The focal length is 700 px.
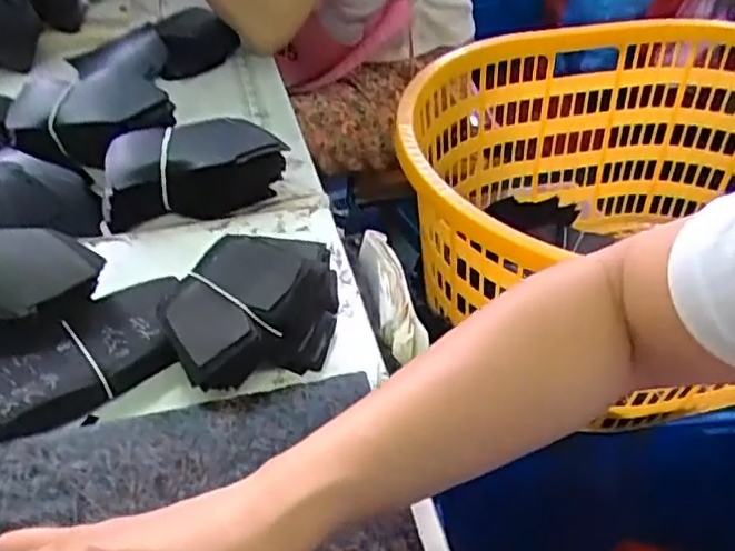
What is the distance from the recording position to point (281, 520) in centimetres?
26.7

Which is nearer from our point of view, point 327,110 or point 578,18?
point 327,110

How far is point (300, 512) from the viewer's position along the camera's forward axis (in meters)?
0.270

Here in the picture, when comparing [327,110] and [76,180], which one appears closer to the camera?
[76,180]

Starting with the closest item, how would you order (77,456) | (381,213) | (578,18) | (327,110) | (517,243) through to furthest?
(77,456)
(517,243)
(327,110)
(381,213)
(578,18)

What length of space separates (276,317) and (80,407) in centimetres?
13.0

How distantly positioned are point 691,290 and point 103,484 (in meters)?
0.306

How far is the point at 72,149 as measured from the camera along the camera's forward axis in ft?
2.110

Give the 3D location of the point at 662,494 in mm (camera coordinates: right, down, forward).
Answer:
(381, 284, 904)

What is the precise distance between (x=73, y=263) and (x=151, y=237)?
10.4 centimetres

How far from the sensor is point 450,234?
2.192 ft

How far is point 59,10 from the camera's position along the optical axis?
2.760ft

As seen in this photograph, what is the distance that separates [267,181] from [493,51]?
38.0 centimetres

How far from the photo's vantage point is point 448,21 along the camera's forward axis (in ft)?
3.256

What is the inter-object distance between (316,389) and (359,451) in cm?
13.8

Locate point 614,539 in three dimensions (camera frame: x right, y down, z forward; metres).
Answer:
(0.331, 0.354, 0.939)

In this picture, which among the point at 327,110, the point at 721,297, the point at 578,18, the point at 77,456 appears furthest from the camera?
the point at 578,18

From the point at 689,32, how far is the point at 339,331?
2.224ft

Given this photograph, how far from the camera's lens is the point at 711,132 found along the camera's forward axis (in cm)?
98.3

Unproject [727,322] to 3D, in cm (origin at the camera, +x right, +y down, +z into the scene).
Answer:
(14.8, 1.9, 28.7)

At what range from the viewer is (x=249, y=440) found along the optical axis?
39.3 cm

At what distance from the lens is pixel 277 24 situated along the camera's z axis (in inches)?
36.16

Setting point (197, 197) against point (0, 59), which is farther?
point (0, 59)
